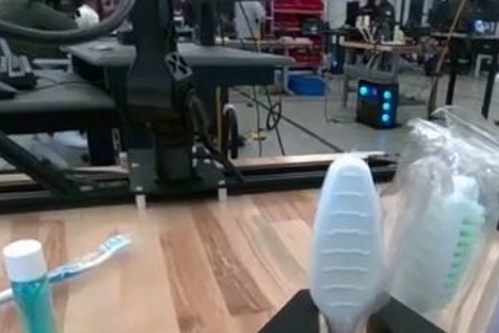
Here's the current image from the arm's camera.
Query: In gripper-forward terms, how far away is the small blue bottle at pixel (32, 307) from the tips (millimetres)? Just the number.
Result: 181
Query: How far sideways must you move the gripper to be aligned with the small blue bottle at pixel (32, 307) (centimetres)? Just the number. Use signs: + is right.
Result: -19.0
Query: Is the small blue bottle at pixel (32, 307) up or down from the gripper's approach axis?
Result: down
